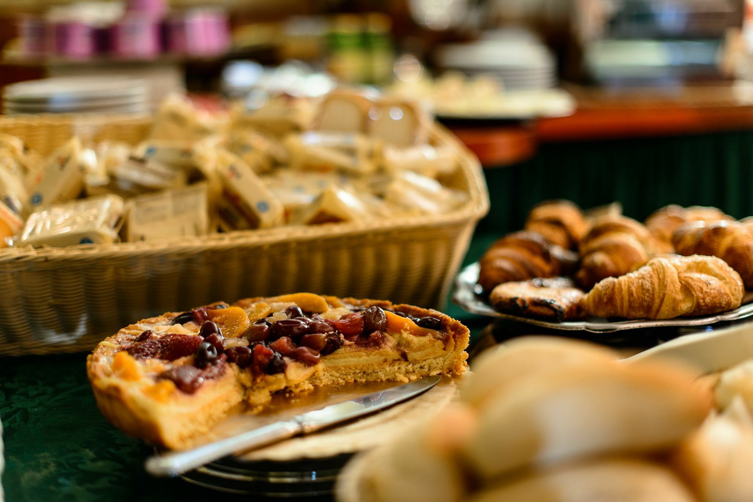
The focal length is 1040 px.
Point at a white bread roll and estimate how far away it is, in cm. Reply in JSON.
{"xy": [586, 416], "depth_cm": 49.6}
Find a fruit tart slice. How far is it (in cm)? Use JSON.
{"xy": [261, 359], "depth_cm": 67.3}
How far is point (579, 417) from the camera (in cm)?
49.5
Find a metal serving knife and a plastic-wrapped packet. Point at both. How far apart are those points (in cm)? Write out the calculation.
Metal serving knife: at (287, 428), depth ~ 61.8 cm
Plastic-wrapped packet: at (74, 222), depth ~ 80.8 cm
Gap in the image plane ~ 22.2 cm
Depth gap = 80.8 - 61.8 = 19.0 cm
Distance = sqrt(gap in the image plane**2 + depth gap**2) = sqrt(22.2**2 + 19.0**2) = 29.2 cm
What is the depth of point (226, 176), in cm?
89.8
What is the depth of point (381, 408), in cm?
65.7
